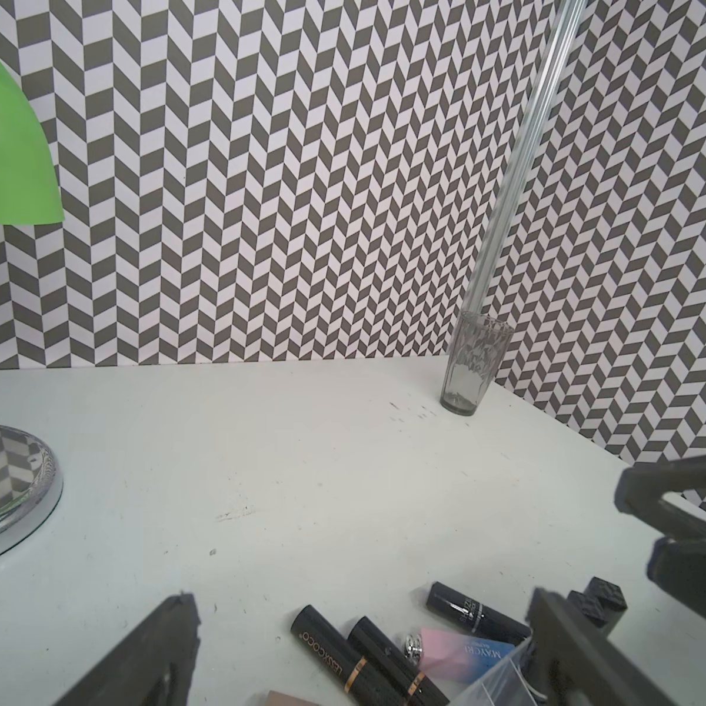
tool tip to the pink-and-white lipstick at pixel (x=469, y=648): 228 mm.
